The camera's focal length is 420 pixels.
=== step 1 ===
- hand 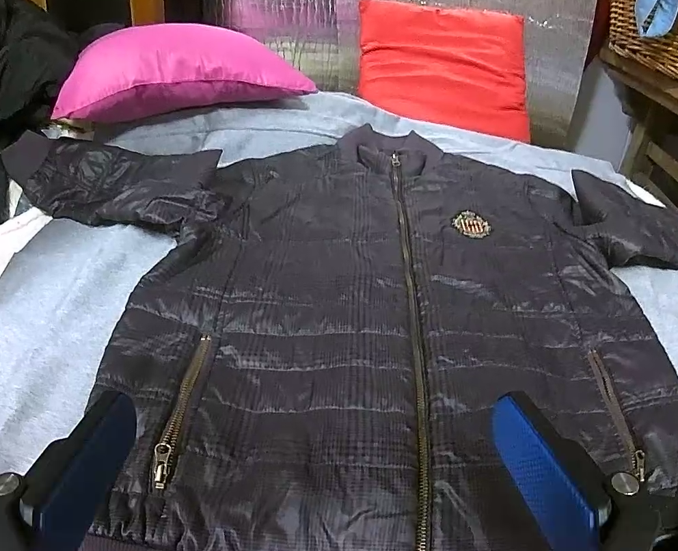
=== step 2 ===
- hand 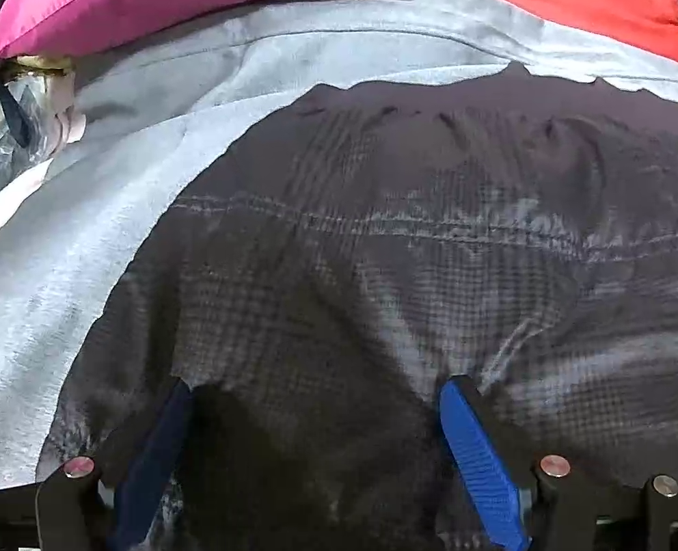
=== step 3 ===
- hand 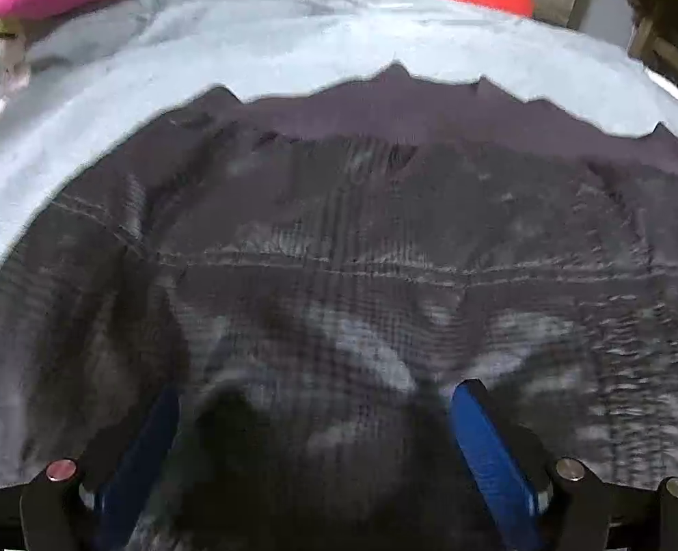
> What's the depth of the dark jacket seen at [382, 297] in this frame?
About 5.9 inches
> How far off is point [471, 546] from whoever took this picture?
About 4.0 inches
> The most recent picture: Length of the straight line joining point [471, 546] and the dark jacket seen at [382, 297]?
About 3.6 inches
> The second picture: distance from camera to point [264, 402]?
About 4.4 inches
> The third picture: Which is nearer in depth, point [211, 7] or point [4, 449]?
Point [4, 449]
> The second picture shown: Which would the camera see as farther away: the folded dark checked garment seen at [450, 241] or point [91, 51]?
Point [91, 51]
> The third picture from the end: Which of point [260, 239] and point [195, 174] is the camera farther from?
Point [195, 174]
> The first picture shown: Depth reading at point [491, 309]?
About 13.7 inches
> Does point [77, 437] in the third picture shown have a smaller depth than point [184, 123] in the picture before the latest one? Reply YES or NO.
YES
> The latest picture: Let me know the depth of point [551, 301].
About 5.8 inches
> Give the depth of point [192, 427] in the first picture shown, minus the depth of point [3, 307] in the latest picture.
4.9 inches
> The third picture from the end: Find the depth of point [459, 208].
About 18.1 inches
